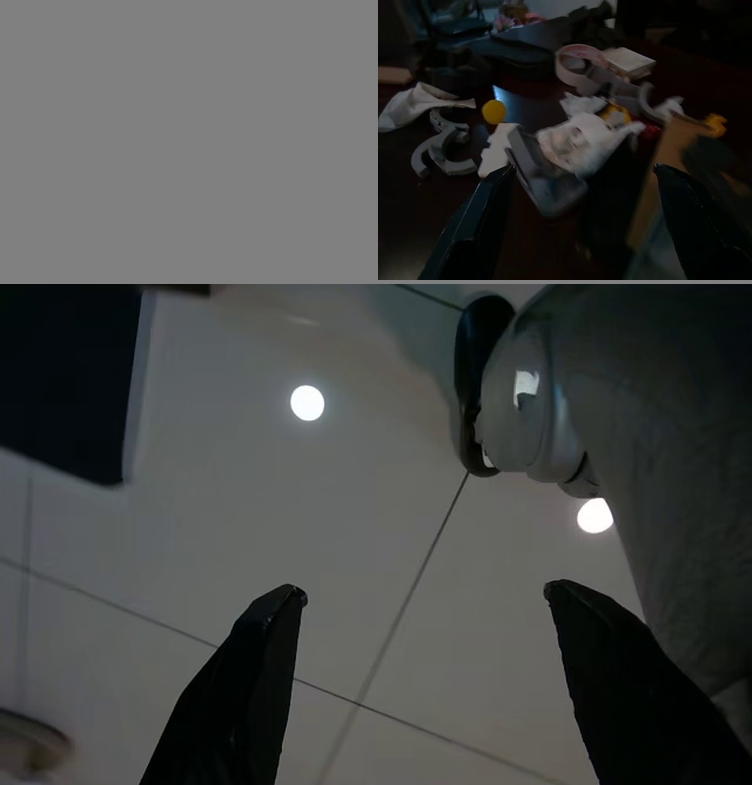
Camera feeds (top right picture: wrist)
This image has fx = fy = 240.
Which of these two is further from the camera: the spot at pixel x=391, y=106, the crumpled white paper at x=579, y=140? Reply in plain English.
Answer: Of the spot at pixel x=391, y=106 and the crumpled white paper at x=579, y=140, the one sitting further away is the spot at pixel x=391, y=106.
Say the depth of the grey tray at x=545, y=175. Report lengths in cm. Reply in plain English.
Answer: The distance from the camera to the grey tray at x=545, y=175 is 21.2 centimetres.
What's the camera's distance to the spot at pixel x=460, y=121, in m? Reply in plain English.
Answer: The estimated depth of the spot at pixel x=460, y=121 from the camera is 0.334 metres.
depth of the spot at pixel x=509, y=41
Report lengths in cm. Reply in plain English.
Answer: The z-distance from the camera to the spot at pixel x=509, y=41 is 47.3 centimetres.
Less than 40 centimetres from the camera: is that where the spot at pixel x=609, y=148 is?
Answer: Yes.
